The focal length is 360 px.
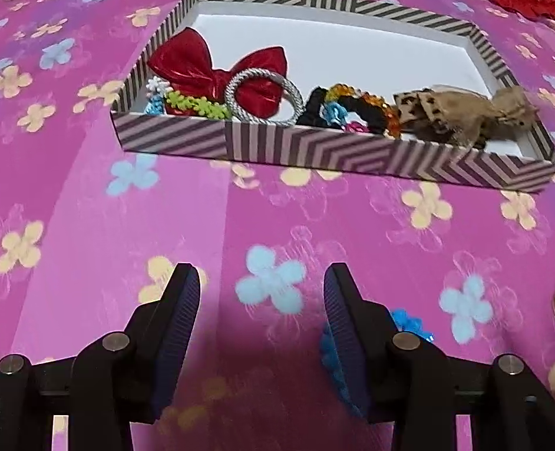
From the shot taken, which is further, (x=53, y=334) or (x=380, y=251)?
(x=380, y=251)

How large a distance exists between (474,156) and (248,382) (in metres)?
0.19

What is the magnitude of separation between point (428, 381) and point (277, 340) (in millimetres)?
115

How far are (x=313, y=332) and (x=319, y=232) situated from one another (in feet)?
0.20

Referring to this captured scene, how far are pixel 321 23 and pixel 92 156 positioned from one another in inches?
10.93

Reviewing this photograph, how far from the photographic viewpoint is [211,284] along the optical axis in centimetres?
19.0

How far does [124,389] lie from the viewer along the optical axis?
2.76 inches

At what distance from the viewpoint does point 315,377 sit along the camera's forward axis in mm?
166

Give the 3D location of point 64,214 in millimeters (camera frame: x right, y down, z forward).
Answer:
(-136, -4, 204)

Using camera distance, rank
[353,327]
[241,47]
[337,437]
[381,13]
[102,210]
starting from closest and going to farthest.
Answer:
[353,327]
[337,437]
[102,210]
[241,47]
[381,13]

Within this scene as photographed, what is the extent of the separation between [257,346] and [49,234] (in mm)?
144

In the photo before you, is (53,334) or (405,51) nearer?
(53,334)

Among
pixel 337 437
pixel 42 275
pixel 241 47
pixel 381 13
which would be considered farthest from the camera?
pixel 381 13

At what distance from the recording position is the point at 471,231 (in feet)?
0.71

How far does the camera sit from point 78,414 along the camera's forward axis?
0.06 m

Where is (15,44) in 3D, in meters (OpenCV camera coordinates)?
(-0.333, -0.218, 0.326)

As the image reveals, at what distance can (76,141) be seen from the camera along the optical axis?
0.784 ft

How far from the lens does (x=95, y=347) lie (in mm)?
75

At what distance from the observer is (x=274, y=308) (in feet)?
0.61

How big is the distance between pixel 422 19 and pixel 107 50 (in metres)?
0.34

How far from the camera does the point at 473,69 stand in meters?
0.33

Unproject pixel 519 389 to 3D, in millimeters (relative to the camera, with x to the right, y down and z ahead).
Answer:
(54, 39, 62)

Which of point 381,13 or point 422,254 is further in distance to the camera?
point 381,13
